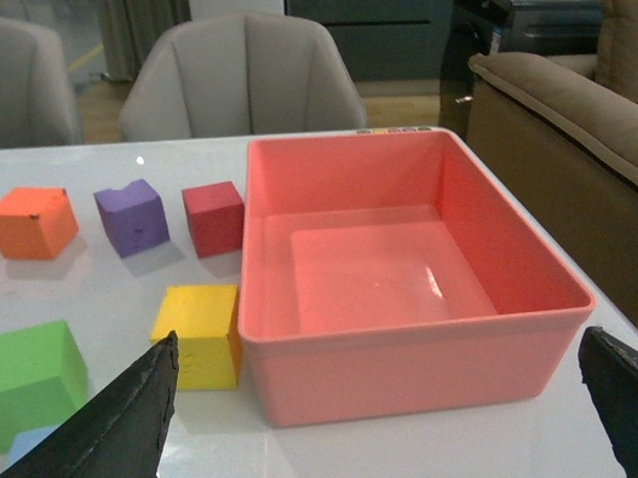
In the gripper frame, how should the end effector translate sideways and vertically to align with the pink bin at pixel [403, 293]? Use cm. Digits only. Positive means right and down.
[7.8, 23.2]

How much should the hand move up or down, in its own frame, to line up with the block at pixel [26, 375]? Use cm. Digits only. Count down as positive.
18.0

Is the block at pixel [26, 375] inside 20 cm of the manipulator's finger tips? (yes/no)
no

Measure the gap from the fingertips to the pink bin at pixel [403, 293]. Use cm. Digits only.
40.8

